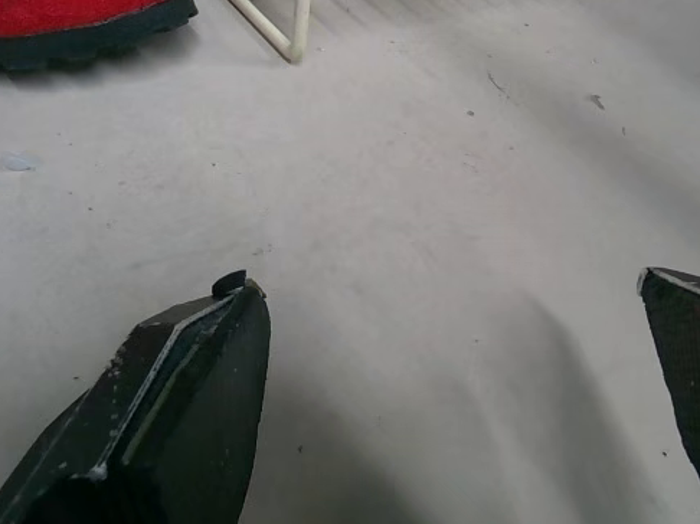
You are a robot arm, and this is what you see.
- depth of point (470, 268): 5.0 inches.
- point (425, 328) depth from viewpoint: 4.5 inches.
- deeper of point (333, 347) and point (660, 20): Point (660, 20).
- measured distance point (333, 347) to point (660, 20): 9.1 inches.
- Distance (point (285, 61), point (94, 49)): 2.0 inches.
- point (189, 402) z-depth: 2.6 inches.
- point-to-point distance point (189, 402)–point (425, 328): 2.3 inches.
- viewer distance to point (94, 49): 6.1 inches.
